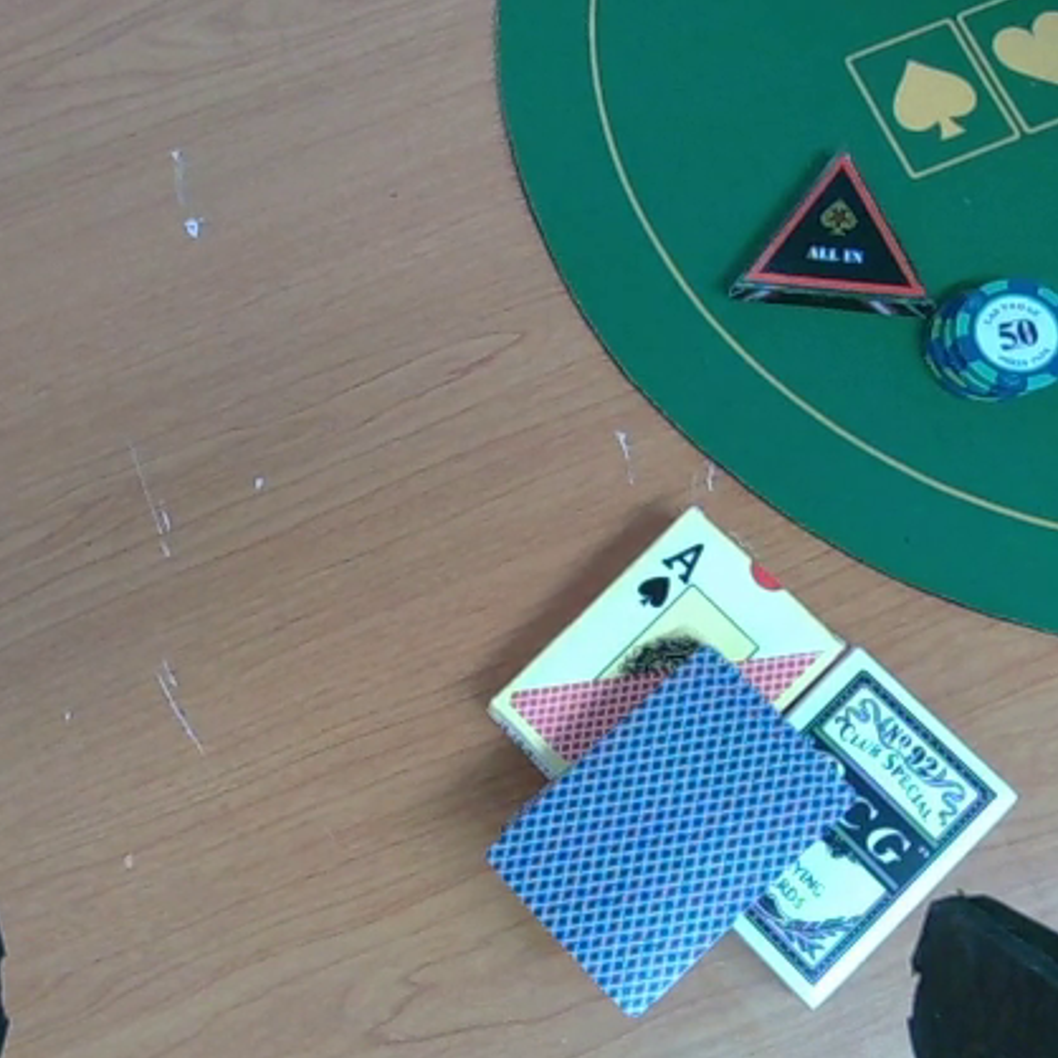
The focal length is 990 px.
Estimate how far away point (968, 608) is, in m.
0.325
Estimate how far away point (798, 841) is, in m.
0.280
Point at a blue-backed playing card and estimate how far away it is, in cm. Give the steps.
Pixel: (639, 856)
Edges: (558, 938), (780, 716)
Size in pixels = sqrt((780 - 558)**2 + (938 - 716)**2) = 314 px
Physical size ~ 9.0 cm
Distance from the camera = focal length * physical size / size in pixels = 990 * 9.0 / 314 = 28.4 cm
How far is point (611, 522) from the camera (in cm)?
33.9
